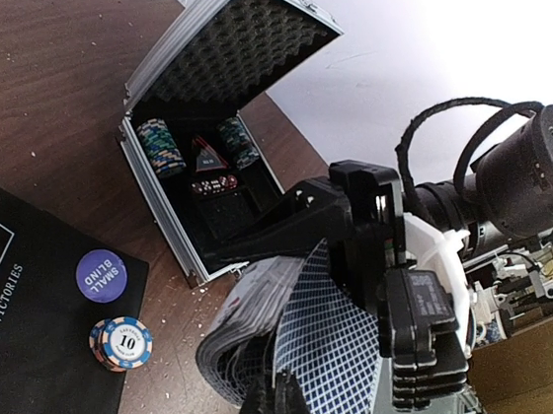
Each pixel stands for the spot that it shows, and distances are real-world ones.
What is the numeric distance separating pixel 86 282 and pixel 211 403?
6.53 inches

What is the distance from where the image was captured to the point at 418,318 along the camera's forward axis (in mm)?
92

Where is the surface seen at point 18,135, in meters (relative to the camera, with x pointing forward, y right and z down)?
(0.261, -0.261, -0.075)

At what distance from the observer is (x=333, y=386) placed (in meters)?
0.108

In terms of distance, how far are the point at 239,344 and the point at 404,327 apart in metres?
0.056

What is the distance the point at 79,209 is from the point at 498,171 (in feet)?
1.103

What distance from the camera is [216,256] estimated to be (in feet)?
0.544

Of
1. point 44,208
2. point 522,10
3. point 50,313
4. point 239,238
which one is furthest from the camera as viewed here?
point 522,10

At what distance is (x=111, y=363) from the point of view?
211 millimetres

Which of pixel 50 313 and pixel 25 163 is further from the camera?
pixel 25 163

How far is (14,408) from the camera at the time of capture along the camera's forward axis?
156 mm

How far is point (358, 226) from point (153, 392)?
0.764ft

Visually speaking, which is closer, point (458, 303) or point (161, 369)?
point (458, 303)

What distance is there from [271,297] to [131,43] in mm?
500

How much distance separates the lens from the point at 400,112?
669mm

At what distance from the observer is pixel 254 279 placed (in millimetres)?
137

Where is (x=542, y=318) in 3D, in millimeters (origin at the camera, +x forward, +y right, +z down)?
(2261, 2462, 1006)

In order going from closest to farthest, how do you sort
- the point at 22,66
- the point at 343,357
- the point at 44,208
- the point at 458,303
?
1. the point at 458,303
2. the point at 343,357
3. the point at 44,208
4. the point at 22,66

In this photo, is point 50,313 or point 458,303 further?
point 50,313

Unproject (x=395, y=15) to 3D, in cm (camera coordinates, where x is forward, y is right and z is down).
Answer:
(57.4, 24.4, -39.4)

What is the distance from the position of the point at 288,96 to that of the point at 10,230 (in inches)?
25.57

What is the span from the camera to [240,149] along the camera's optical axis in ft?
1.514

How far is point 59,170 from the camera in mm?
283
